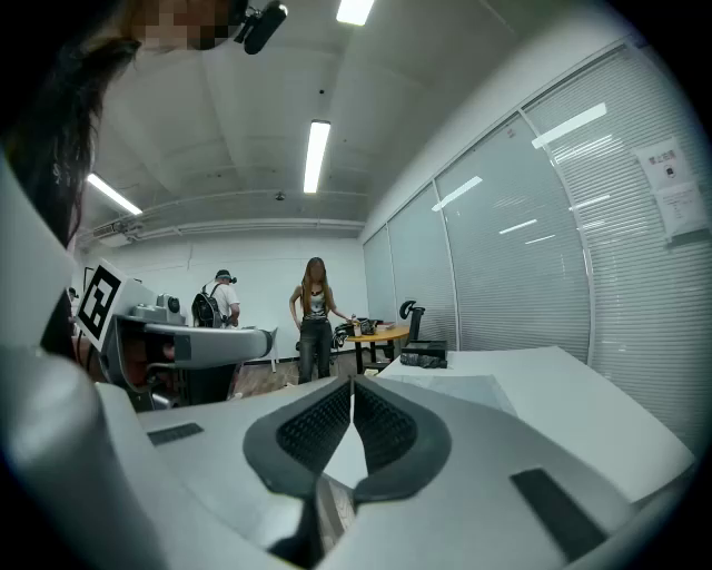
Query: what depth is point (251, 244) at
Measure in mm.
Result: It's 2855 millimeters away.
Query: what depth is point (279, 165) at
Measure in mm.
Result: It's 2326 millimeters away.
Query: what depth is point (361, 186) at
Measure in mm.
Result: It's 3101 millimeters away.
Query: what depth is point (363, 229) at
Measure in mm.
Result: It's 3315 millimeters away.
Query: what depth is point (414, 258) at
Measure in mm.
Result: It's 1990 millimeters away.
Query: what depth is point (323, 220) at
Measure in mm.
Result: It's 2876 millimeters away.
